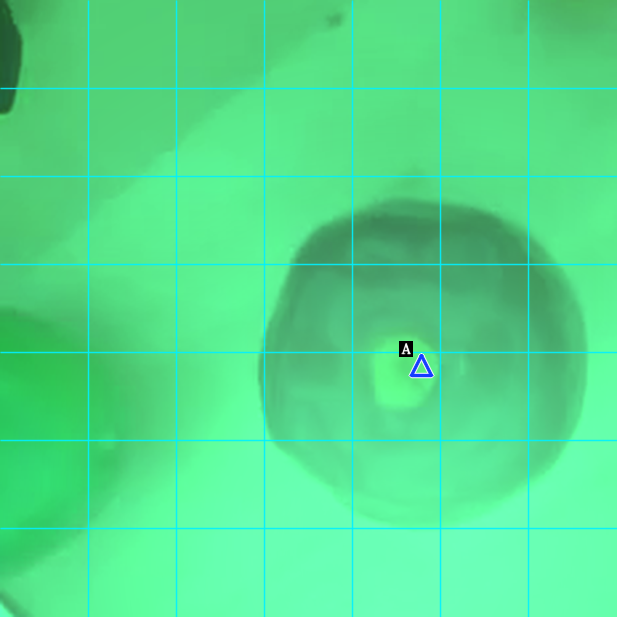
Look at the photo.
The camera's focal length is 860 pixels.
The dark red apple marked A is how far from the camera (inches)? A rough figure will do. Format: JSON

{"value_in": 6}

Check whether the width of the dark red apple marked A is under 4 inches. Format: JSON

{"value": true}

